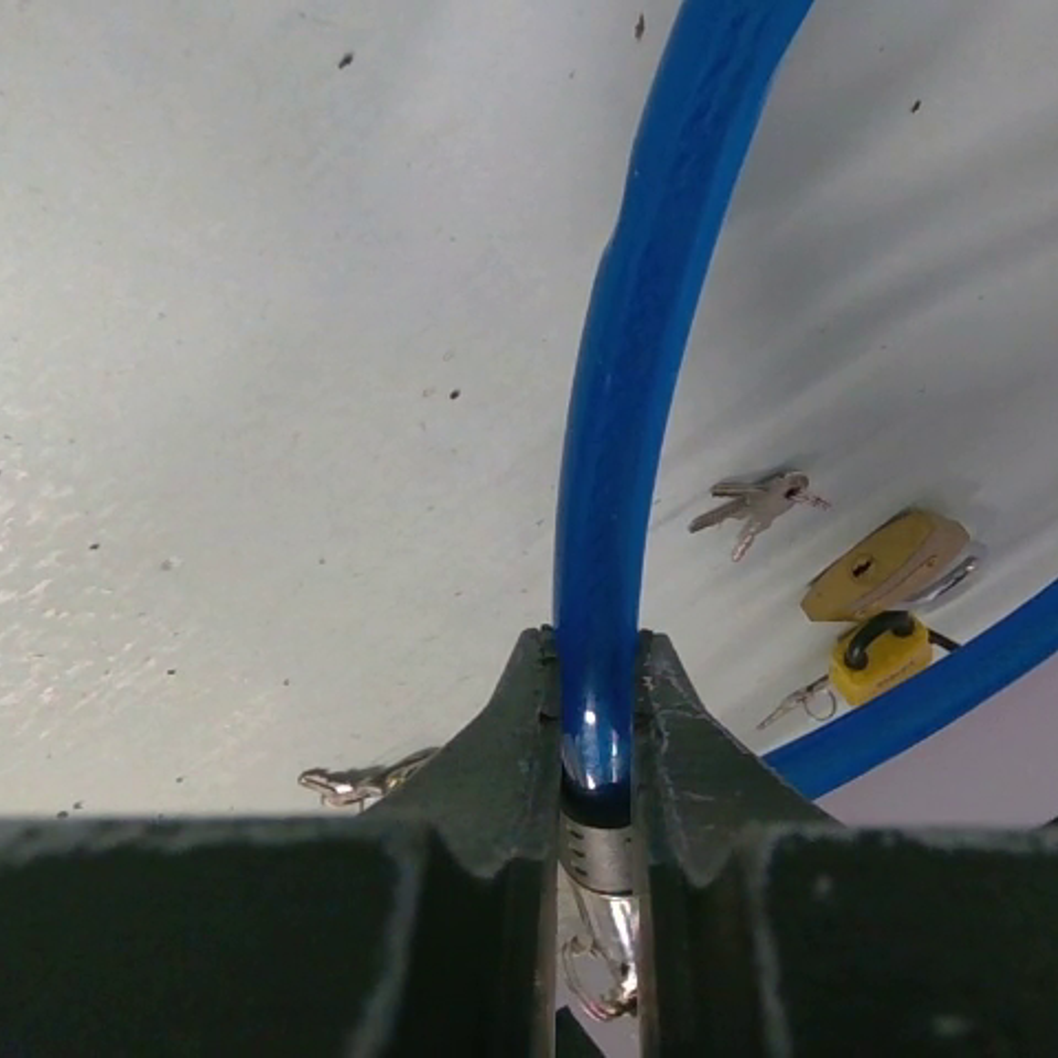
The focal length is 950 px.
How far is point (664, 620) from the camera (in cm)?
30.9
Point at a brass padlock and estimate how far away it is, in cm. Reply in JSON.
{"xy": [909, 560], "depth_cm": 34.2}
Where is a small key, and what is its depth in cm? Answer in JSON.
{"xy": [761, 497], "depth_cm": 25.7}
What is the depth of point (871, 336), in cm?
21.4
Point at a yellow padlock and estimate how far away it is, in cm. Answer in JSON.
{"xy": [884, 651], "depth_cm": 43.2}
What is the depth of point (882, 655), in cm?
43.4
